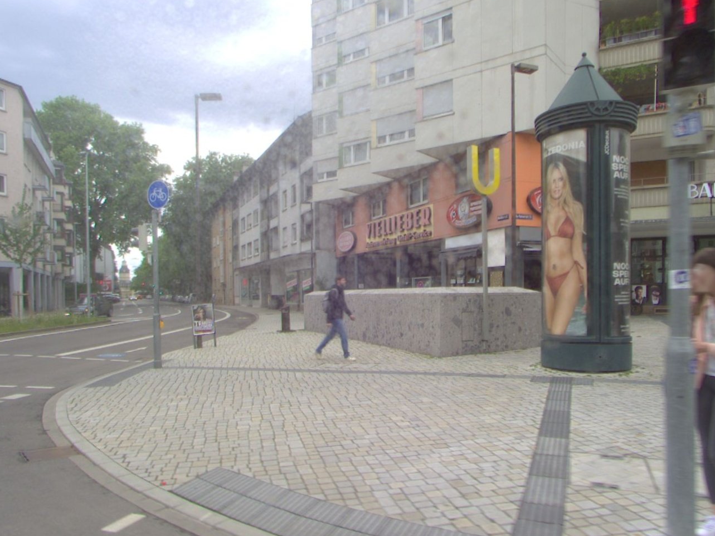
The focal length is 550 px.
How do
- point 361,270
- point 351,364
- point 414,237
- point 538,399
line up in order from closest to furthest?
point 538,399 < point 351,364 < point 414,237 < point 361,270

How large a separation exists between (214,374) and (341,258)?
1040 inches

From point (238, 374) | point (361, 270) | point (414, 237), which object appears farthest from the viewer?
point (361, 270)

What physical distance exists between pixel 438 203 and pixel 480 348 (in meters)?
13.9

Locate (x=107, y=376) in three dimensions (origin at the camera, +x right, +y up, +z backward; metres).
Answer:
(-5.06, -2.12, -10.92)

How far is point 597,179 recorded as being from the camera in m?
9.25

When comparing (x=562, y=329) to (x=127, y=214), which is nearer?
(x=562, y=329)

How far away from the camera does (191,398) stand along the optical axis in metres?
8.11

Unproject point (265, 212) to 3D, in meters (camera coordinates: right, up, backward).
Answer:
(-8.63, 5.01, -51.51)

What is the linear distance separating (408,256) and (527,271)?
6.52 metres

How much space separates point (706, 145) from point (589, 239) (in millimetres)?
6585

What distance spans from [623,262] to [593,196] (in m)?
1.17

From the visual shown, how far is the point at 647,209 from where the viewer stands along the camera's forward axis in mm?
21561

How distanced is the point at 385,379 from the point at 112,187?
77723 millimetres

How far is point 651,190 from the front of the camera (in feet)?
70.5

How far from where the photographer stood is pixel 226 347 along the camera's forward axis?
1571 cm

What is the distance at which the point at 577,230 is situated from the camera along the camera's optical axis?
9392 millimetres

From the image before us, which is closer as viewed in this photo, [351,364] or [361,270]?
[351,364]

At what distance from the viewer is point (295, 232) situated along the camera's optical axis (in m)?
42.3

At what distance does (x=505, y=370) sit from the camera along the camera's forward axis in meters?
9.83

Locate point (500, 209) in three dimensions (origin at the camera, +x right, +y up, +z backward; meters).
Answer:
(5.48, 2.15, -21.15)

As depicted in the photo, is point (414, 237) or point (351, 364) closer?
point (351, 364)

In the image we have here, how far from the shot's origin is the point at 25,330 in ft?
68.6
